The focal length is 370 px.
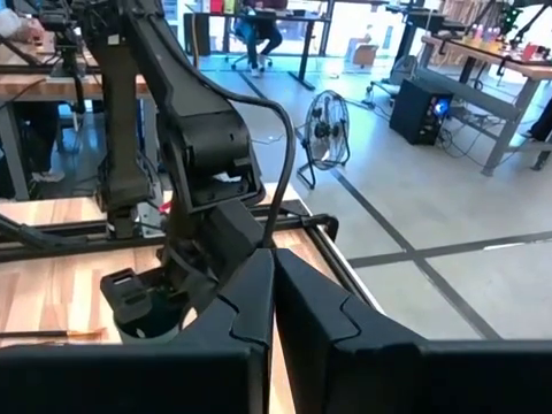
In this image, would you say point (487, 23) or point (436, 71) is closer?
point (487, 23)

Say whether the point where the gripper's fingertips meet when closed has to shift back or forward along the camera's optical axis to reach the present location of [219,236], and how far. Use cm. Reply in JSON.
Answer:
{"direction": "forward", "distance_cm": 20.7}

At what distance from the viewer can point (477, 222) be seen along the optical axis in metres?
2.574

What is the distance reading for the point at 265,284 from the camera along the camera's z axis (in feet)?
0.265

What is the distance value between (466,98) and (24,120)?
3.295 m

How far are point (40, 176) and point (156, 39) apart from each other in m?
1.902

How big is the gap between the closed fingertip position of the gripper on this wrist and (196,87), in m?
0.274

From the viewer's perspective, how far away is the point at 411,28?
14.537 feet

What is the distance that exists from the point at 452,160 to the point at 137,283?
3514 millimetres

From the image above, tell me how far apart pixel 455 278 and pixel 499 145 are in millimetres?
1625

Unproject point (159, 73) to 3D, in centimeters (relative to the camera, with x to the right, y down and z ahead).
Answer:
(-11.0, -12.5, 33.9)

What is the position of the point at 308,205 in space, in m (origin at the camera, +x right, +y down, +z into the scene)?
(0.210, -0.012, 2.505)

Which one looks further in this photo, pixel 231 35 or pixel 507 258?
pixel 231 35

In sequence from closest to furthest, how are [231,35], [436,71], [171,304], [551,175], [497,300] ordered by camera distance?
[171,304]
[497,300]
[551,175]
[436,71]
[231,35]

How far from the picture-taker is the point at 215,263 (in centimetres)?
32.6

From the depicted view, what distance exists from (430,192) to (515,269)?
832 mm

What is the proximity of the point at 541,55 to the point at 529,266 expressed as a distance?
1848 millimetres

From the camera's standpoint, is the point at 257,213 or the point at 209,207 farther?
the point at 257,213

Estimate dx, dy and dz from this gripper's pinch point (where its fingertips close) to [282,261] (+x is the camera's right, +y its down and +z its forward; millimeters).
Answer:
(0, -4, -14)

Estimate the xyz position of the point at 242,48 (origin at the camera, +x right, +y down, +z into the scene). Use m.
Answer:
(-0.464, -2.116, 4.932)

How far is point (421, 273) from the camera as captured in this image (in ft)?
6.803

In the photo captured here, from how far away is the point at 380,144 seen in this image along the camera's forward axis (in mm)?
3541

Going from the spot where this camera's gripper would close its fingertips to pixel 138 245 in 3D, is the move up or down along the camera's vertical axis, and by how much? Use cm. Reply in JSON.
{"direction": "down", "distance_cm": 5.5}

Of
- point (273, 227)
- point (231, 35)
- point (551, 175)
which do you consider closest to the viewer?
point (273, 227)

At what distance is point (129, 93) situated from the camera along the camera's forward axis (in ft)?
1.668

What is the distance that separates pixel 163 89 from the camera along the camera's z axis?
1.081 ft

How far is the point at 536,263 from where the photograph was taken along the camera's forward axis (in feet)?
7.447
